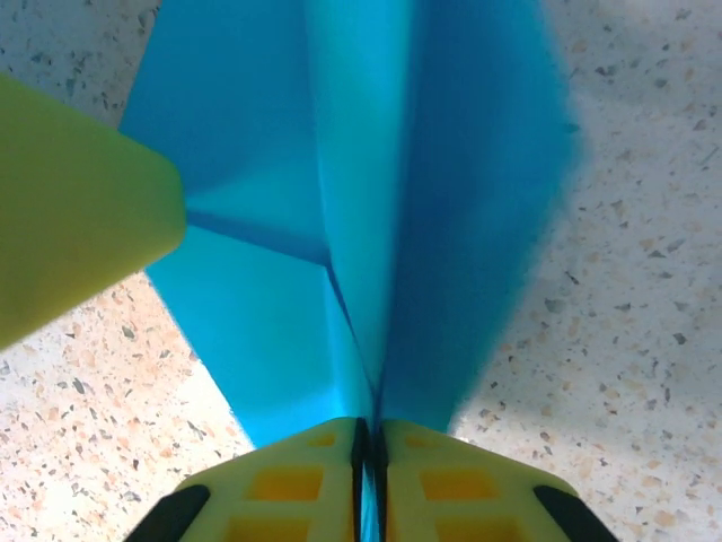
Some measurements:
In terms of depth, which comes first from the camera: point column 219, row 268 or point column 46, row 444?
point column 219, row 268
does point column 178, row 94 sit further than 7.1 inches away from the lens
no
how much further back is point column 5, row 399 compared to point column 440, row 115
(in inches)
~1.8 inches
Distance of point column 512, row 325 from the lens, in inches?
~4.1 inches
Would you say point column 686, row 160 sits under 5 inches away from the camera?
yes
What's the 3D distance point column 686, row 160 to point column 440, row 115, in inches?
~2.1 inches
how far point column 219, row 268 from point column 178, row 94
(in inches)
~1.7 inches
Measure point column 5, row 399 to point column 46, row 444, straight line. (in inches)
~0.8 inches
